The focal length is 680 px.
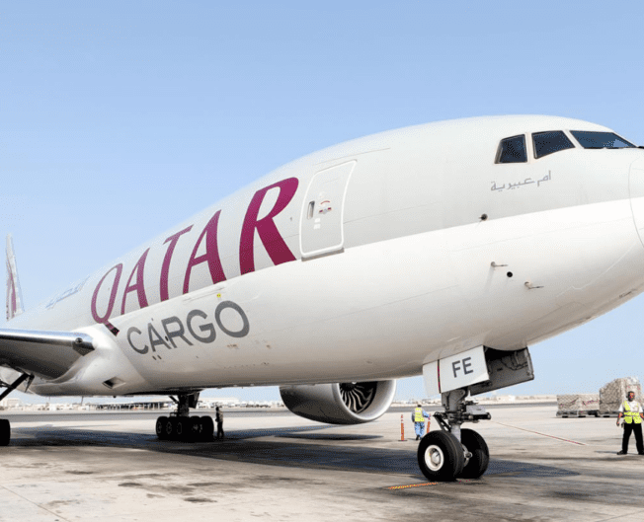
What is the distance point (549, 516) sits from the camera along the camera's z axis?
236 inches

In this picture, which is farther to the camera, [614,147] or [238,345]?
[238,345]

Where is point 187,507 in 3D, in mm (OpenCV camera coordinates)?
(-1301, 2383, 6511)

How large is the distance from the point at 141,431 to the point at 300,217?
18241mm

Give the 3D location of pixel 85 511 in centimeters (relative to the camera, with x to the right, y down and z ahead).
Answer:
(-221, 235, 630)

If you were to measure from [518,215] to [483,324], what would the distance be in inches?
49.1

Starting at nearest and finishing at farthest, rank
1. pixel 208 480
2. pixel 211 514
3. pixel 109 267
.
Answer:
pixel 211 514, pixel 208 480, pixel 109 267

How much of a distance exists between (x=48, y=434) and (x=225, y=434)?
6571 millimetres

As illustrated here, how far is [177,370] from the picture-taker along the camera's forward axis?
468 inches

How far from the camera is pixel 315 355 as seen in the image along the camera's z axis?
8.86 metres

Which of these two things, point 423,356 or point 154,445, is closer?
point 423,356

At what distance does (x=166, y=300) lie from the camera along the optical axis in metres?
11.3

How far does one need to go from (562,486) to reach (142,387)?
8.57 metres

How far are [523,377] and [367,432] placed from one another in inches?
548

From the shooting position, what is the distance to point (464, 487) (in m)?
7.69

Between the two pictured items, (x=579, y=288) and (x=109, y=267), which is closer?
(x=579, y=288)

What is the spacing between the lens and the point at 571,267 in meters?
6.81

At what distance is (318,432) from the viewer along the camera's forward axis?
20828mm

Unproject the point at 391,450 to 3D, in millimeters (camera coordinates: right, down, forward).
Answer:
(1436, 3915, 13973)

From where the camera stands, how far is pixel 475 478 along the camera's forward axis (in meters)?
8.46

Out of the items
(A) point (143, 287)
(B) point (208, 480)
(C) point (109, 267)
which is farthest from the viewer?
(C) point (109, 267)

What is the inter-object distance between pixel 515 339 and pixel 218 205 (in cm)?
556

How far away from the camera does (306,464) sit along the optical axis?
10979 millimetres
